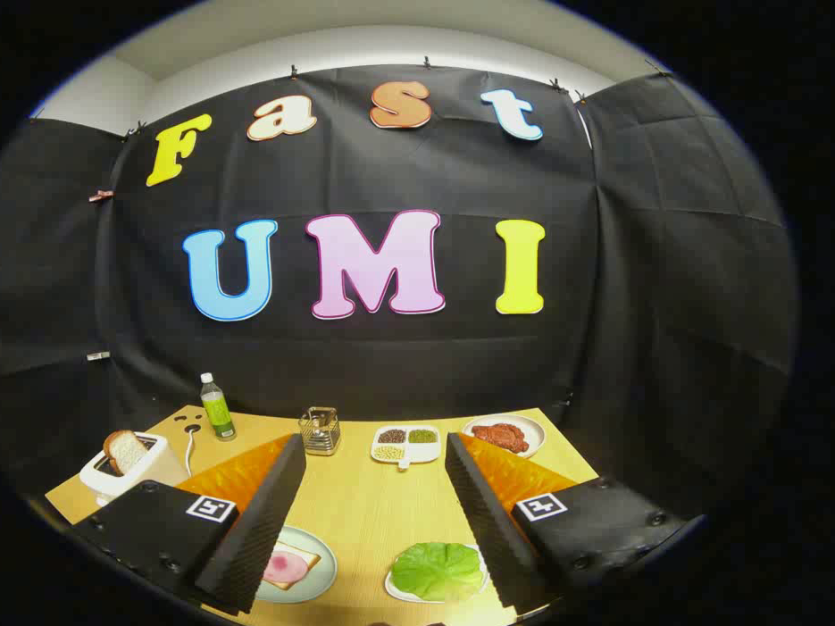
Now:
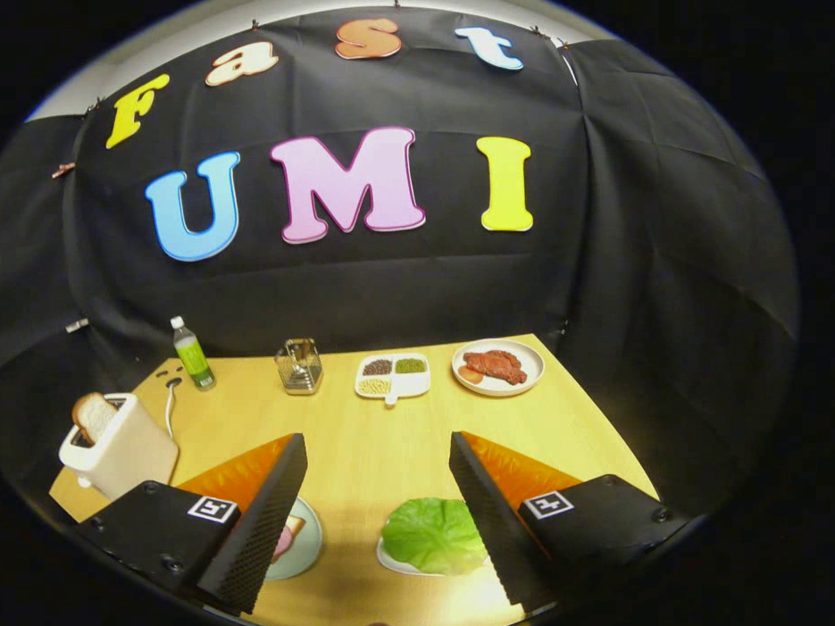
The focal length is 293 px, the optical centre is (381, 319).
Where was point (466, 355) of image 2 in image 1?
[474, 428]
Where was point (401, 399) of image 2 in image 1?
[413, 464]
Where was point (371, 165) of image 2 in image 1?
[398, 249]
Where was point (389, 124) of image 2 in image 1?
[417, 206]
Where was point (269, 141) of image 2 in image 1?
[305, 213]
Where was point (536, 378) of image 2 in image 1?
[537, 447]
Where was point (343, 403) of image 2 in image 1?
[359, 464]
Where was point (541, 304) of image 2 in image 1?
[547, 381]
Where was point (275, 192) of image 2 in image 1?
[308, 266]
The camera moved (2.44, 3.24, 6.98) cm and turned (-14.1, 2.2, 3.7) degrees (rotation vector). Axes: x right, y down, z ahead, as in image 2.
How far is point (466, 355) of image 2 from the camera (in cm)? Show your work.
Match in image 1: (474, 428)
Lens distortion: too large to triangulate
Depth: about 65.4 cm
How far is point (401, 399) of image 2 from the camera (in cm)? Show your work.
Match in image 1: (413, 464)
Lens distortion: too large to triangulate
Depth: about 58.0 cm
